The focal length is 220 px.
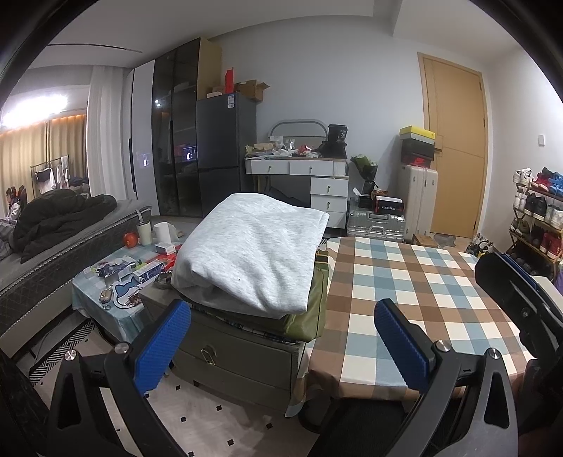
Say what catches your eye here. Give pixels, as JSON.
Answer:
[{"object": "folded grey garment", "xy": [253, 253]}]

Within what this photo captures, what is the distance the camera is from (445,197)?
181.3 centimetres

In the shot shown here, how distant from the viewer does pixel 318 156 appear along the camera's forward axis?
1748mm

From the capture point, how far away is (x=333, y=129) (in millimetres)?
1617

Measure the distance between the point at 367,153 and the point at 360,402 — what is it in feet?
6.943

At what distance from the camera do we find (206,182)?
209.6cm

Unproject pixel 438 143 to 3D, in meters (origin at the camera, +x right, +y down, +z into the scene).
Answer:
(1.612, -0.954, 1.628)

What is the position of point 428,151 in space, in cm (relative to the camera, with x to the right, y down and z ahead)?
(125.6, -72.5, 142.7)

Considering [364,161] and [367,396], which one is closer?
[367,396]

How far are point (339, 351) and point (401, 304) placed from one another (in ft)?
0.721

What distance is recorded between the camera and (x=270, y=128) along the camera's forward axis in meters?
2.094

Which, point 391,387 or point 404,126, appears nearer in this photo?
point 391,387

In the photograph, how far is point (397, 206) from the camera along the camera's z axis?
1450 mm

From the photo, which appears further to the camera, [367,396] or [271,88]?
[271,88]

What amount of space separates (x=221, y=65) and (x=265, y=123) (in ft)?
3.351

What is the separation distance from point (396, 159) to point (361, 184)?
46.9cm

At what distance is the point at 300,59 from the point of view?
5.556 ft

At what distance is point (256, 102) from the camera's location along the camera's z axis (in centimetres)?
200.1
